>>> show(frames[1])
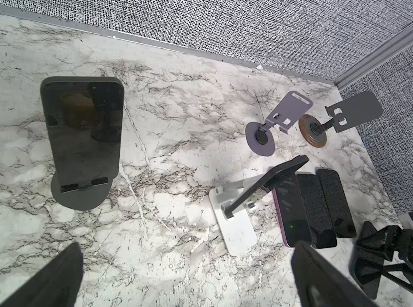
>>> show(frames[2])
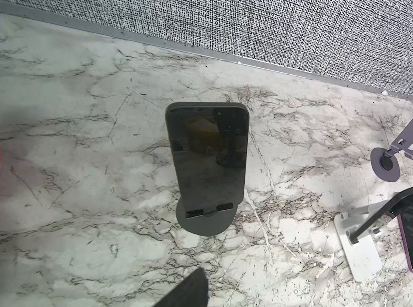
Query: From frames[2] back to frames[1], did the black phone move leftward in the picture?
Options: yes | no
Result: yes
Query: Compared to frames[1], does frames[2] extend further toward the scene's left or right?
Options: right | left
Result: left
